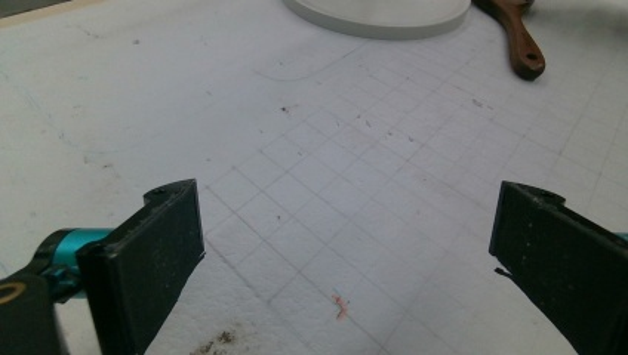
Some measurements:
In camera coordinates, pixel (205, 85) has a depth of 0.24 metres.
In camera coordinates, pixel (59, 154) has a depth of 0.19 metres.
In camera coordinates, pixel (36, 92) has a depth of 0.22 metres.
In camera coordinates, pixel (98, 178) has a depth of 0.18 metres.
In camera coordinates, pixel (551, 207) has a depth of 0.08 metres.
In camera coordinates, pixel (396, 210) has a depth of 0.18 metres.
